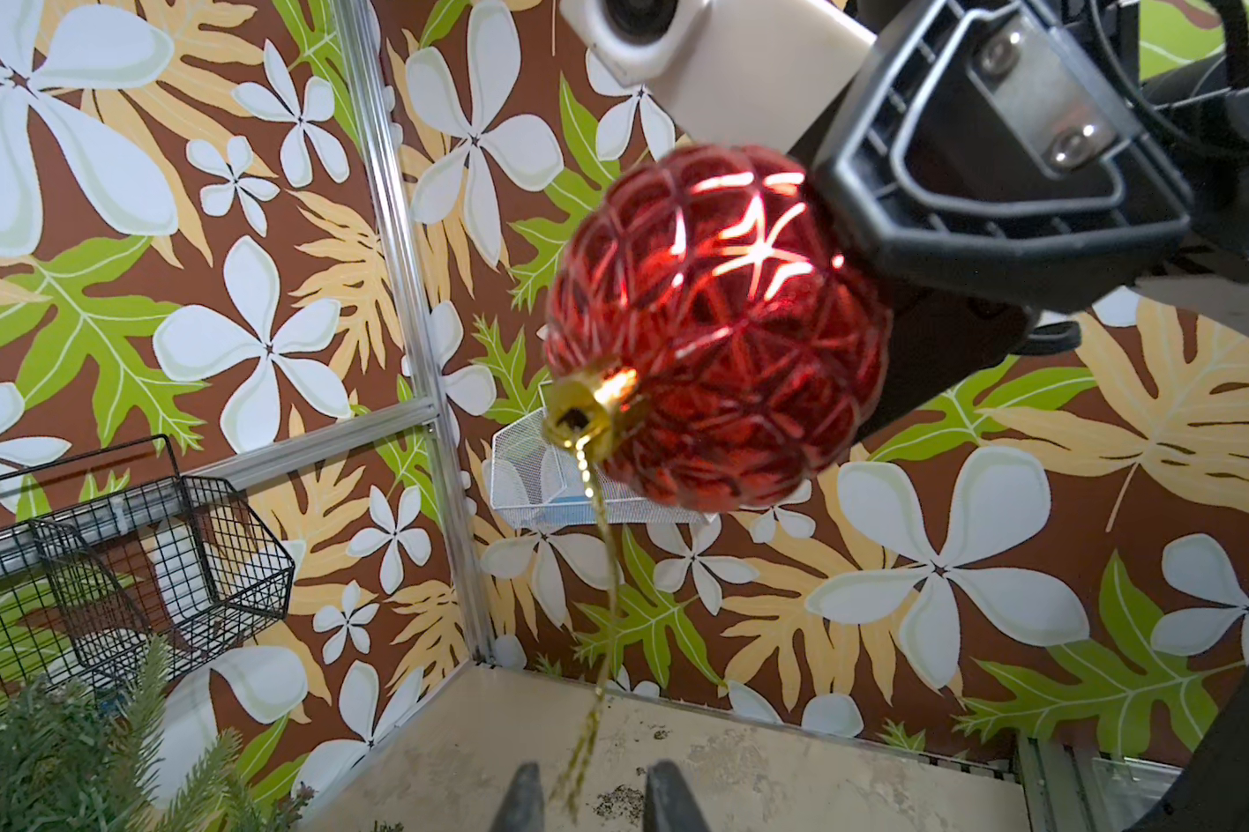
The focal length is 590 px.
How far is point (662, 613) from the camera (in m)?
0.81
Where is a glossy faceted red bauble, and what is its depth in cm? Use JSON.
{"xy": [706, 286], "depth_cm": 7.6}
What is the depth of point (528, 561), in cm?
90.9
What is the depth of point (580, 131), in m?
0.67
